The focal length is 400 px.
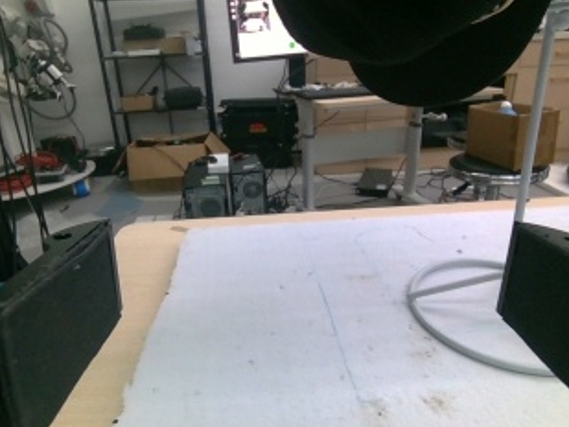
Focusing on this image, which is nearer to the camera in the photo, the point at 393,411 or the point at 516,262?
the point at 516,262

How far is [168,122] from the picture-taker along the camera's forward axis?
3.093m

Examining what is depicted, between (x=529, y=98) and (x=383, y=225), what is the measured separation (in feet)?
9.283

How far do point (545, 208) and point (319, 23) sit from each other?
463 millimetres

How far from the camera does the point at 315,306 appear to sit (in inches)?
12.77

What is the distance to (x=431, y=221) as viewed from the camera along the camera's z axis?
474 mm

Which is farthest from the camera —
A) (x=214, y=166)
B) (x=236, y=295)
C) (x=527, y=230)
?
(x=214, y=166)

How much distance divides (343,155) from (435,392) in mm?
1830

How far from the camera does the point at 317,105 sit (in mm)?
1498

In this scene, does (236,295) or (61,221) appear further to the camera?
(61,221)

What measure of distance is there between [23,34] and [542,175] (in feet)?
10.146

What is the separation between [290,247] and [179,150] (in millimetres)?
2163

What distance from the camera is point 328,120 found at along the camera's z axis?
2.646 meters

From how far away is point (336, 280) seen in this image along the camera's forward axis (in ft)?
1.185

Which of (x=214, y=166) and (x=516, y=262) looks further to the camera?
(x=214, y=166)

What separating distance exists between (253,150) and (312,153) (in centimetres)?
107.3

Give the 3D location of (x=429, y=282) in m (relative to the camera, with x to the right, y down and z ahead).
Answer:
(0.125, 0.060, 0.350)

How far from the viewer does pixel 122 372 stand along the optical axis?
0.266 metres

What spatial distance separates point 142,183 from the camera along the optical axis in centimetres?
256.0

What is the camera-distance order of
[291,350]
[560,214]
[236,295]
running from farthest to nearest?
[560,214], [236,295], [291,350]

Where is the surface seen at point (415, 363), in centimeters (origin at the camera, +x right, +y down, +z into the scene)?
(8.5, 9.8, 26.3)

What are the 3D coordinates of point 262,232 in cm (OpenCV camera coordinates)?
(-2.6, 2.2, 46.1)

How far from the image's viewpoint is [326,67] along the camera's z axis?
8.330ft
